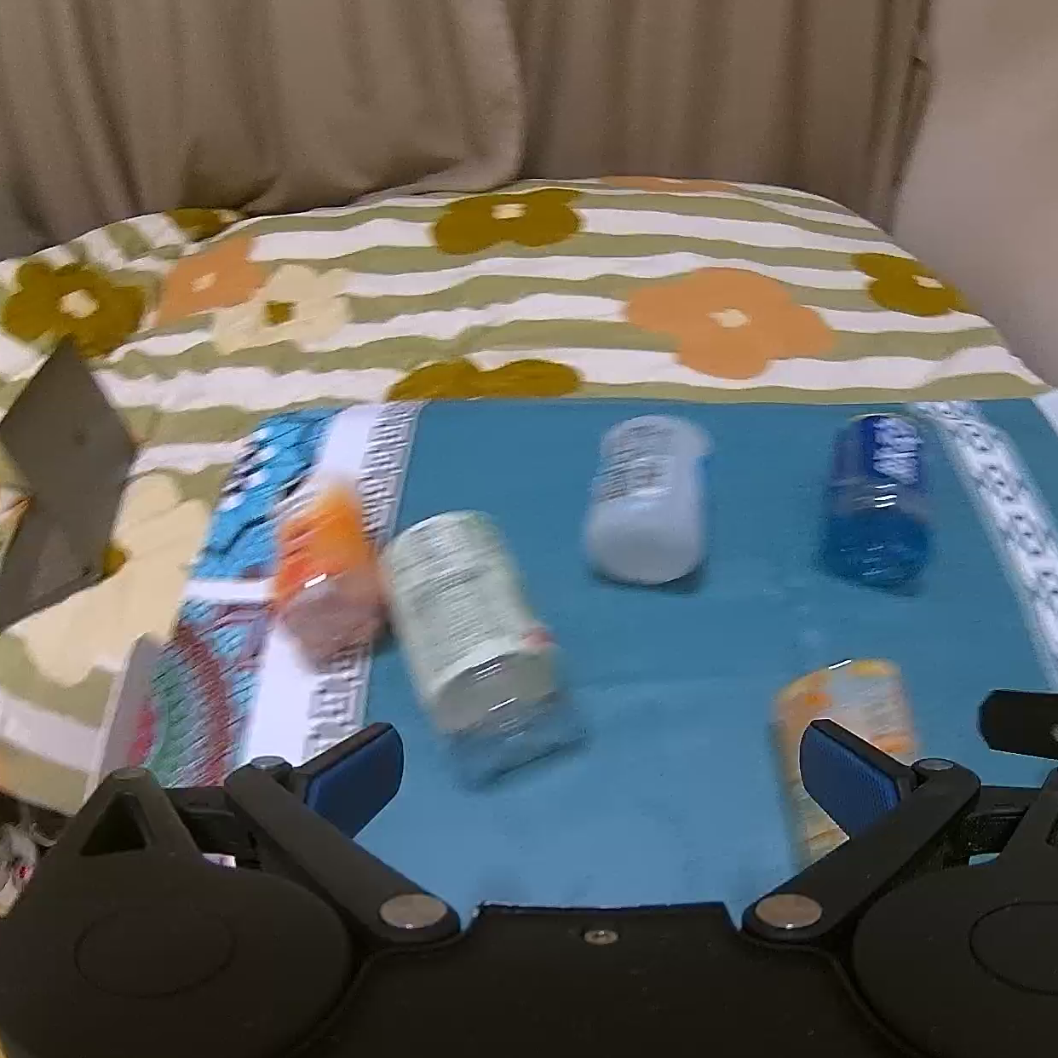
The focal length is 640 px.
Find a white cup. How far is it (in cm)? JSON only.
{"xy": [649, 504], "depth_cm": 29.8}
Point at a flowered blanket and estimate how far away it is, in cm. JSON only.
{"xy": [700, 308], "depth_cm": 82.1}
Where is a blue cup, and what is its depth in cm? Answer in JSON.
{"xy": [879, 500], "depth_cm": 30.1}
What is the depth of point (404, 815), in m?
0.26
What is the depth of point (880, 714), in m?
0.23
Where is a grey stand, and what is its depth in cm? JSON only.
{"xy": [61, 470], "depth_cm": 49.0}
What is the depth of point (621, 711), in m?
0.30
